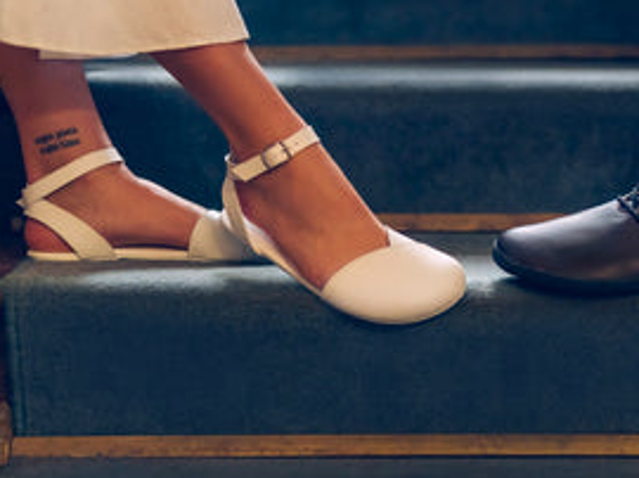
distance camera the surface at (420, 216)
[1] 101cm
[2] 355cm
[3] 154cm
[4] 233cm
[3] 154cm

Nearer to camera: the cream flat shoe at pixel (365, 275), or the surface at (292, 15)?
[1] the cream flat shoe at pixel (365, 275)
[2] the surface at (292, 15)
[1] the cream flat shoe at pixel (365, 275)

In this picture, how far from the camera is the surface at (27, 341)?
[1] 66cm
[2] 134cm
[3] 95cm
[2] 134cm

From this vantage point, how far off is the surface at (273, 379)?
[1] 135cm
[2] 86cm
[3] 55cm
[1] 135cm

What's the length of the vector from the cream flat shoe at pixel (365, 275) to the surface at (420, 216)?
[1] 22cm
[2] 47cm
[1] 22cm

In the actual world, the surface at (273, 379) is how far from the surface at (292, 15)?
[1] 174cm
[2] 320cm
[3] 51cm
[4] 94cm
[3] 51cm

